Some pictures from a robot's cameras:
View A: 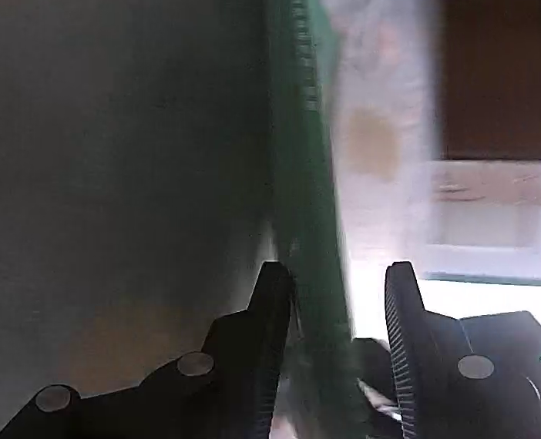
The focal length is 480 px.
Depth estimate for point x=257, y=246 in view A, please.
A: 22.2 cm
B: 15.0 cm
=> A
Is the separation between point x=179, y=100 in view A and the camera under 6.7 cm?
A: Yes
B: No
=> B
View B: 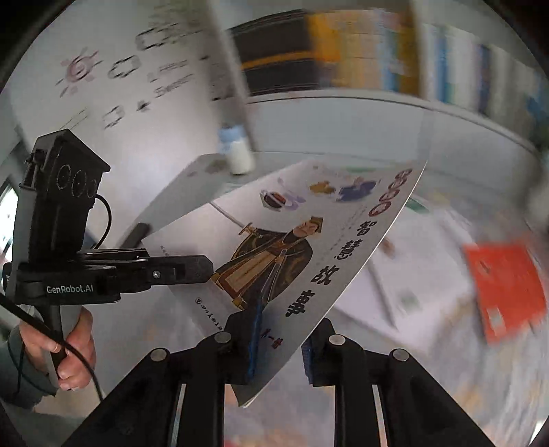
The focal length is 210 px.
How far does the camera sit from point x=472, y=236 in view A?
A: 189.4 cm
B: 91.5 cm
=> A
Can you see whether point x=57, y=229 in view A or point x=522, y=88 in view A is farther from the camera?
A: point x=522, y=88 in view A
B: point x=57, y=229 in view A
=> A
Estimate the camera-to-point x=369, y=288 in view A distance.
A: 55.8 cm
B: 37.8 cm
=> B
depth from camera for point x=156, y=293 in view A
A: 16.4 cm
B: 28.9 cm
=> A
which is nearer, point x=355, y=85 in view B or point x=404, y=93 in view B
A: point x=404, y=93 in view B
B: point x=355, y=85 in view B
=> A
